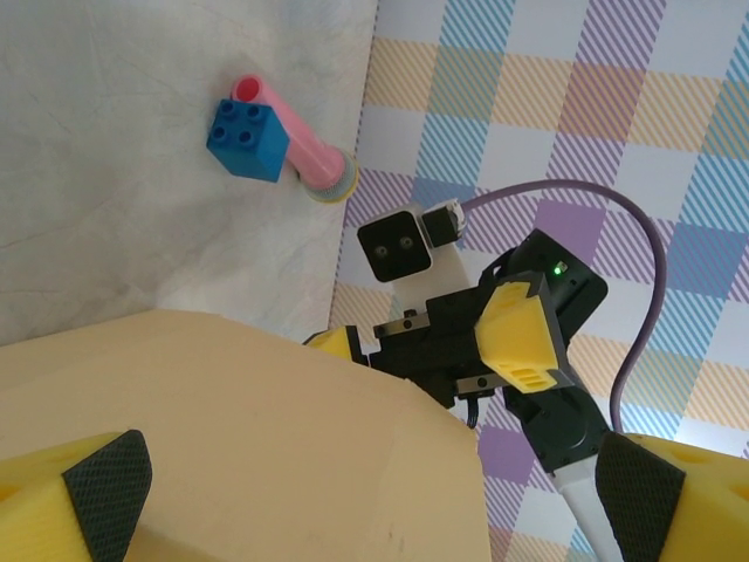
width of the blue block @ column 248, row 139? Answer in mm. Just the number. 48
I'd like the distance from the camera to the pink toy microphone @ column 329, row 172. Answer in mm. Just the number. 381
